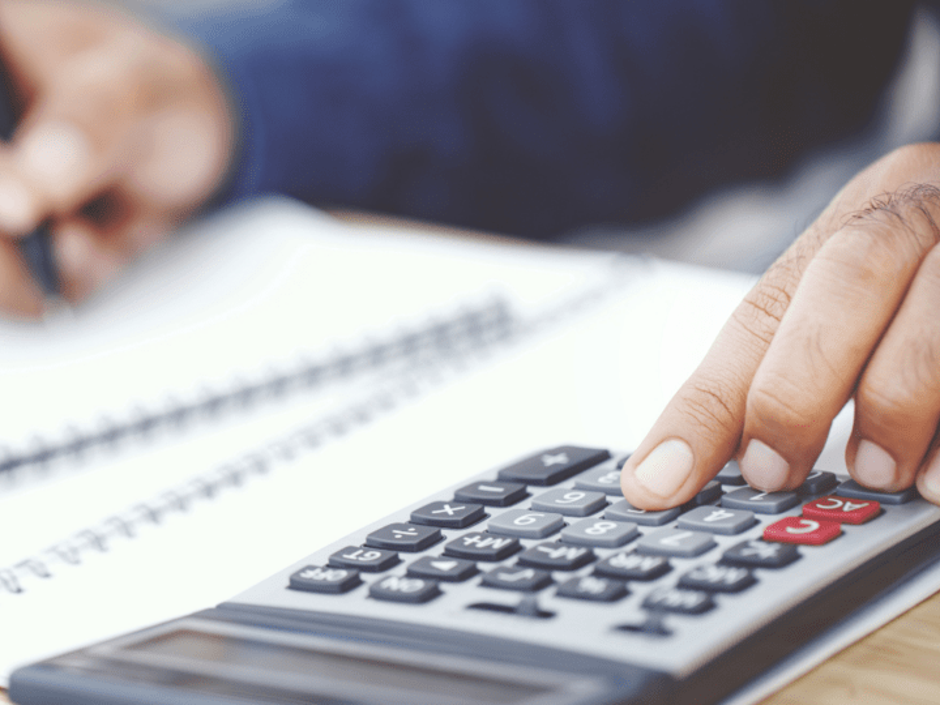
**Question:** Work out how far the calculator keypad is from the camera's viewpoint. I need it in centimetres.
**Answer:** 30.7 centimetres

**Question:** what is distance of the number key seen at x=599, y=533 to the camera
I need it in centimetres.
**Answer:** 31.0 centimetres

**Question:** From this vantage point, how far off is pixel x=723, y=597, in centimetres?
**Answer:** 28.5 centimetres

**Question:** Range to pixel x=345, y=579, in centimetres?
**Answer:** 31.2 centimetres

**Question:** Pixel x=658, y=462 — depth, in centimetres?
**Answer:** 32.4 centimetres

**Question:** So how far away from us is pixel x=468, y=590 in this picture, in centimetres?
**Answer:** 30.3 centimetres

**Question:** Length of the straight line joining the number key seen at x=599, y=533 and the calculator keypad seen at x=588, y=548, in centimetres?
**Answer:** 0.4 centimetres

